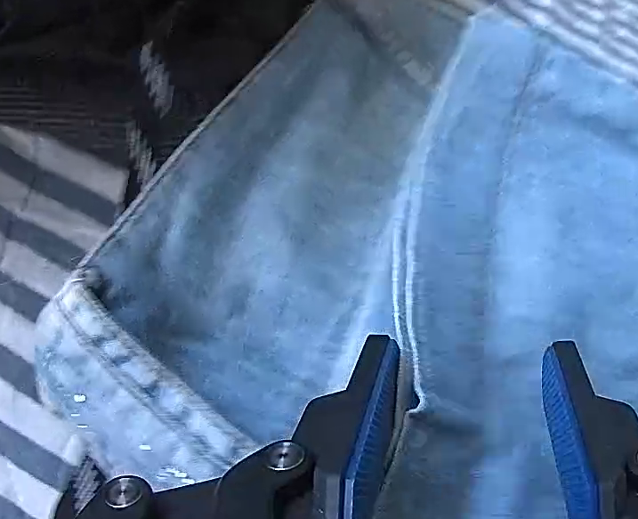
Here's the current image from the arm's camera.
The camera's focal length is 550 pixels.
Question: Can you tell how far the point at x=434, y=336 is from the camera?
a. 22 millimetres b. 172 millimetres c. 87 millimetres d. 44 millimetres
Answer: b

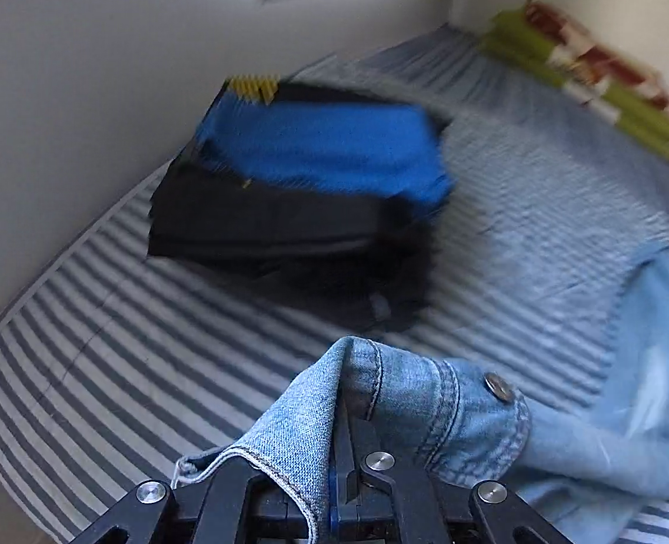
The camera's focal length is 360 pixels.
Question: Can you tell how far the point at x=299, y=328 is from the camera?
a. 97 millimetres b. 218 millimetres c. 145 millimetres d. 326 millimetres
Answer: d

